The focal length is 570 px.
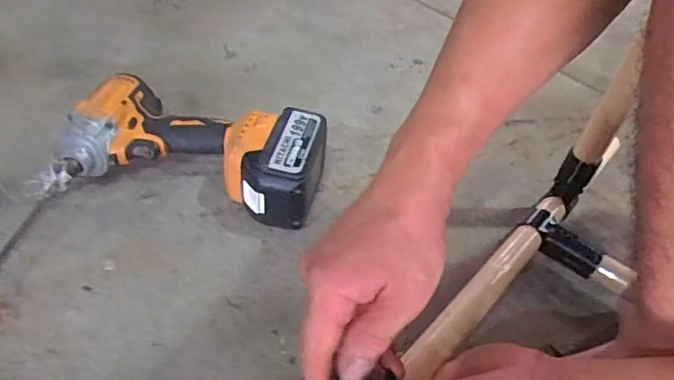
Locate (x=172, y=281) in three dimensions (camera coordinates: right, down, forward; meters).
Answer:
(-0.146, 0.082, 0.509)

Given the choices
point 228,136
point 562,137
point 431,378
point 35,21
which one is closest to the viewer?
point 431,378

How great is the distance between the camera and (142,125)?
23.80 inches

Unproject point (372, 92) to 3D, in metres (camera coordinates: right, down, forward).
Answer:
(0.048, -0.131, 0.773)

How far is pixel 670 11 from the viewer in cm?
22.7

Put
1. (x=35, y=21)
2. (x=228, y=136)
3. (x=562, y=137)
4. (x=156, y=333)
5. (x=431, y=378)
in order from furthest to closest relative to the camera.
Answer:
1. (x=35, y=21)
2. (x=562, y=137)
3. (x=228, y=136)
4. (x=156, y=333)
5. (x=431, y=378)

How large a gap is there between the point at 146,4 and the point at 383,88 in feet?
1.453

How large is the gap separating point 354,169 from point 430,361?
269mm

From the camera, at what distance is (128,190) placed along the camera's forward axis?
0.591 meters

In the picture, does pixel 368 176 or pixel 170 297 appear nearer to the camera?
pixel 170 297

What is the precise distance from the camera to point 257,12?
0.938 m

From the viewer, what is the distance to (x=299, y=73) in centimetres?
77.9

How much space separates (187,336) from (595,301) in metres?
0.378

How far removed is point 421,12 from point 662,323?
0.717 m

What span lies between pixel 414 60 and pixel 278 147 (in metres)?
0.380

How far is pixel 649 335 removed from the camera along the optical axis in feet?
1.190

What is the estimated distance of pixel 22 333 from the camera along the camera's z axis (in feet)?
1.511

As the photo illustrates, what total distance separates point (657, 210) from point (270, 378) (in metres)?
0.297

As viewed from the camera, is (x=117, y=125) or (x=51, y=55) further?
(x=51, y=55)

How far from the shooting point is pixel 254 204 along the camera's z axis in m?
0.550

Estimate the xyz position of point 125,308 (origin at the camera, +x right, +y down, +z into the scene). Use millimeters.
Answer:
(-180, 100, 487)

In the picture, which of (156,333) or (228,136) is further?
(228,136)

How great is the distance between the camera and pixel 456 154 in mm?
343
